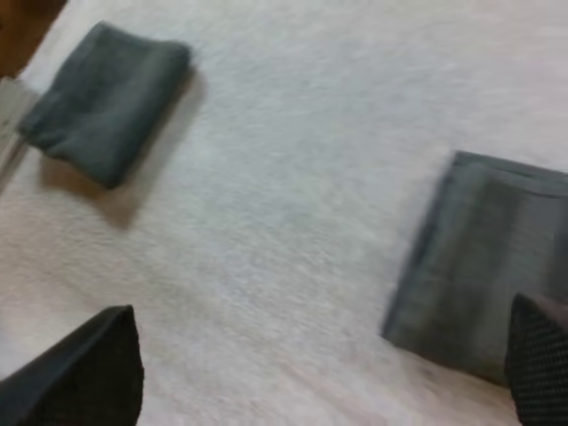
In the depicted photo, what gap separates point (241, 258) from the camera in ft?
1.468

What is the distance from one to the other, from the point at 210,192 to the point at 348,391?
0.206 meters

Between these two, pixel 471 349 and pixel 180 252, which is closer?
pixel 471 349

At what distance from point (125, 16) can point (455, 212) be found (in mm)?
417

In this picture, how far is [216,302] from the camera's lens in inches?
17.50

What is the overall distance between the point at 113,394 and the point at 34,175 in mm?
530

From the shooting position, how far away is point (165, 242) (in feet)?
1.572

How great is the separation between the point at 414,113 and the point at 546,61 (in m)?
0.100

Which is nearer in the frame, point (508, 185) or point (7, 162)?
point (508, 185)

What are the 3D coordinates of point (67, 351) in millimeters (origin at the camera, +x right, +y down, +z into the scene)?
(-35, 20, 85)

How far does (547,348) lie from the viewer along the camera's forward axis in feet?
0.302

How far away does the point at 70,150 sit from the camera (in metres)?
0.510

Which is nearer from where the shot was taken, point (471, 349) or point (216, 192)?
point (471, 349)

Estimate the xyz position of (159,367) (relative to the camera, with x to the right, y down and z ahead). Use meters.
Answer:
(-0.107, 0.120, 0.445)

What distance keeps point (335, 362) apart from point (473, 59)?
257mm

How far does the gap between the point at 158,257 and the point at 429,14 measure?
30.9 cm

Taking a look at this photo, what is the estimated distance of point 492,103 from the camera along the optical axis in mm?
410

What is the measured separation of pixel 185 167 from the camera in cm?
49.6

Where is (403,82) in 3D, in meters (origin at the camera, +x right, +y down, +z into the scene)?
(0.092, -0.113, 0.441)

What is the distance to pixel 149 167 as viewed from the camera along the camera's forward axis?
51.0cm

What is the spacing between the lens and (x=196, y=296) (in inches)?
17.81
